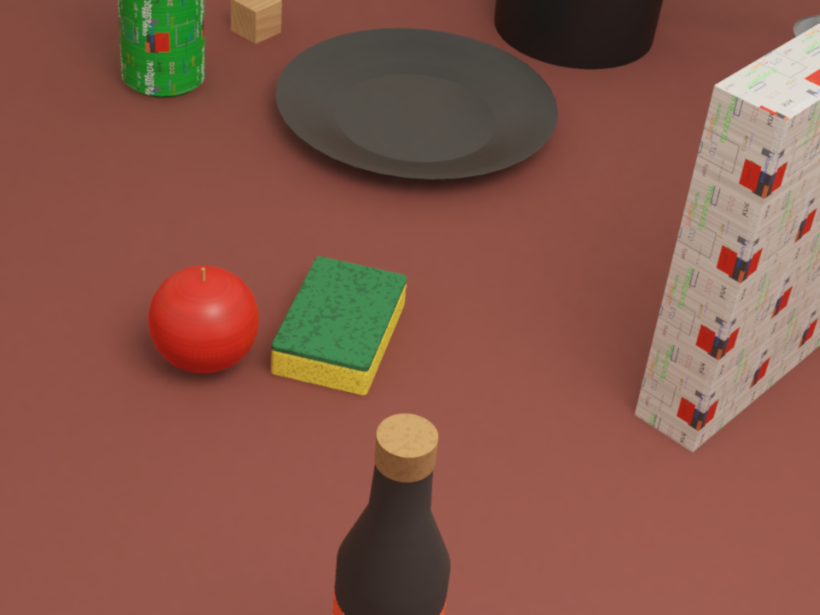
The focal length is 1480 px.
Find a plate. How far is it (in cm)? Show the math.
Location: (416, 103)
Edge pixels: (275, 93), (557, 113)
Size in the image = sqrt((557 - 275)^2 + (113 - 93)^2) = 283 px
Real size ≈ 25.7 cm
Depth = focal length * real size / size in the image = 1480 * 25.7 / 283 = 134.4 cm
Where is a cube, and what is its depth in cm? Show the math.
Location: (256, 19)
Edge pixels: (231, 21), (280, 21)
Size in the image = 280 - 231 = 49 px
Real size ≈ 4.8 cm
Depth = focal length * real size / size in the image = 1480 * 4.8 / 49 = 145.0 cm
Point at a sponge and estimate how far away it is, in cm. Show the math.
Location: (339, 325)
Edge pixels: (288, 312), (391, 336)
Size in the image = sqrt((391 - 288)^2 + (336 - 312)^2) = 106 px
Real size ≈ 7.9 cm
Depth = focal length * real size / size in the image = 1480 * 7.9 / 106 = 110.3 cm
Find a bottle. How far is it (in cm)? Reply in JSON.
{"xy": [396, 530], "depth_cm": 73.3}
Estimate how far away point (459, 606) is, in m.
0.927
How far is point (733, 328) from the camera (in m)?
0.984
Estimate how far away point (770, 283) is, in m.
0.995
